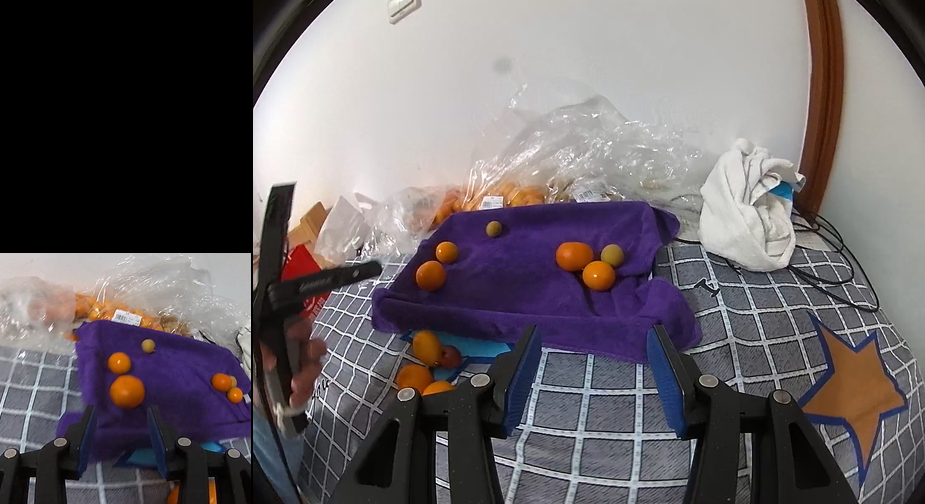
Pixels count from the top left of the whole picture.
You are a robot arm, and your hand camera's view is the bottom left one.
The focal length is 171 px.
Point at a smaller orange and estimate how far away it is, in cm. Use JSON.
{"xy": [119, 363], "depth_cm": 24.0}
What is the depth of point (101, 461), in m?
0.166
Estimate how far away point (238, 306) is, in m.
0.443
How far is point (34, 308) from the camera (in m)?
0.245
